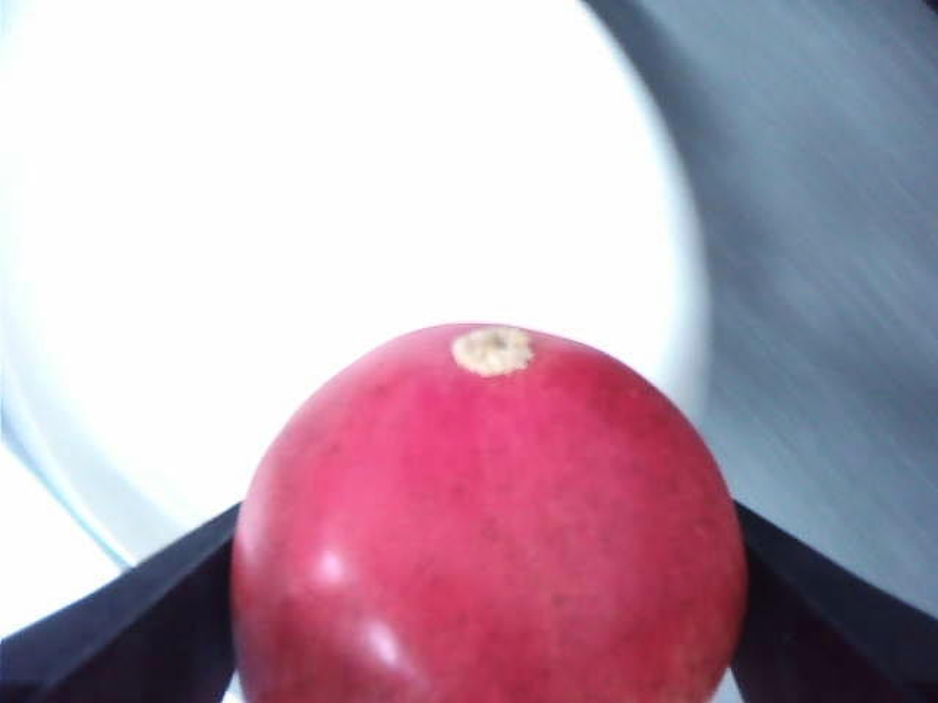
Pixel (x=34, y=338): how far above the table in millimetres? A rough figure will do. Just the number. 23
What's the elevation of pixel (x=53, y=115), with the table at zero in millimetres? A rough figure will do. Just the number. 19
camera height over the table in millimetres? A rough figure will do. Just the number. 183
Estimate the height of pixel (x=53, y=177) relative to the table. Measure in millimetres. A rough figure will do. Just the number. 19
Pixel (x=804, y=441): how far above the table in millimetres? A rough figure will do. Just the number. 0
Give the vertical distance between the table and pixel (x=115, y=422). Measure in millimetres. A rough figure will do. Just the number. 17
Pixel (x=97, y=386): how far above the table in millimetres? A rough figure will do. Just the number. 17
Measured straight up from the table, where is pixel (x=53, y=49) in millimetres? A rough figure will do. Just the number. 19
